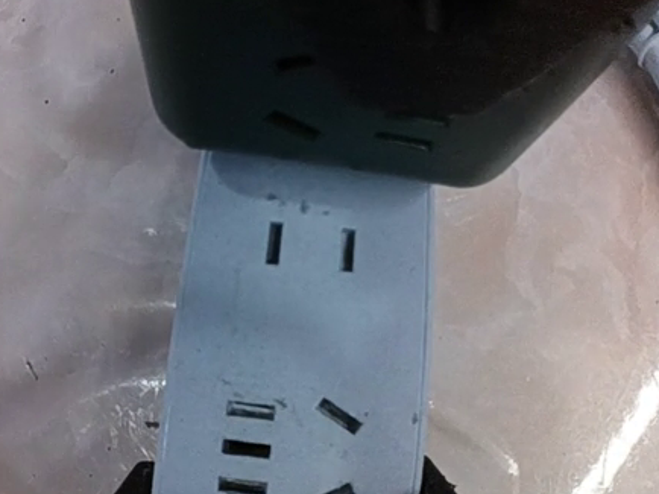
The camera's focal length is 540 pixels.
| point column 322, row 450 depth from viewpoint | 82 millimeters |
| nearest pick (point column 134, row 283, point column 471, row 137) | point column 471, row 137 |
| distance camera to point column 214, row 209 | 93 millimeters |
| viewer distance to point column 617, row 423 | 109 millimeters |
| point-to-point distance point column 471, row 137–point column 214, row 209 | 46 millimeters |
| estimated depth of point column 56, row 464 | 105 millimeters |
